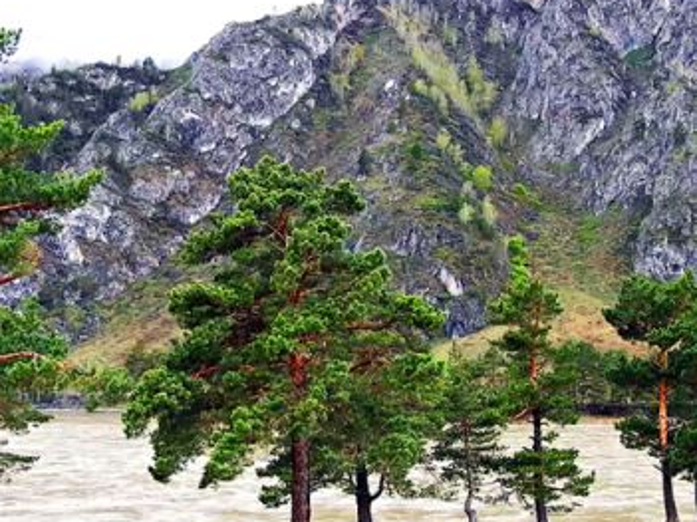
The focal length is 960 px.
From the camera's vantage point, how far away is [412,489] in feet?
148

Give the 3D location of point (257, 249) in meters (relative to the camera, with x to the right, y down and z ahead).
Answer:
(-2.95, -0.37, 31.42)

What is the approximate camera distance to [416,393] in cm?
3048

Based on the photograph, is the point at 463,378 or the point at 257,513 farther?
the point at 257,513

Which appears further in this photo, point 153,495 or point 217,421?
point 153,495

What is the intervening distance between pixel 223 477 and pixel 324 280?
7.62m

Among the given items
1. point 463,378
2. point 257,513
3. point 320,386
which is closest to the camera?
point 320,386

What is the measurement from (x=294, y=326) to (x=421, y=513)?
37.8 metres

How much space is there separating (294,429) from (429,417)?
15.3m

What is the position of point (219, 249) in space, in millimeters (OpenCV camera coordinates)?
(-4239, -378, 32024)

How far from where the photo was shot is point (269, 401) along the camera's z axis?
28035 millimetres

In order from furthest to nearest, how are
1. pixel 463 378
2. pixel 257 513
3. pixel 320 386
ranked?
1. pixel 257 513
2. pixel 463 378
3. pixel 320 386

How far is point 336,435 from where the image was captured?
1293 inches

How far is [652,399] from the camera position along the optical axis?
48.5 m

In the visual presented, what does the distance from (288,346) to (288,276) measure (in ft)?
7.79

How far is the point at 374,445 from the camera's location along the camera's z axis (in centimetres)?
3141

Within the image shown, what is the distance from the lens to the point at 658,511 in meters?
61.1

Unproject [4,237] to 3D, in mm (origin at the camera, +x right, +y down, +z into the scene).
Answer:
(-9742, -656, 28019)

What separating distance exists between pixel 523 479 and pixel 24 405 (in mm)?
23298

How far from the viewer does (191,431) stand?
29.6 meters

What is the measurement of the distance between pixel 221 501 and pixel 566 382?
33.7 metres

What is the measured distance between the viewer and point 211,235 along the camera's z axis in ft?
102

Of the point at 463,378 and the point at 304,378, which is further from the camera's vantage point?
the point at 463,378
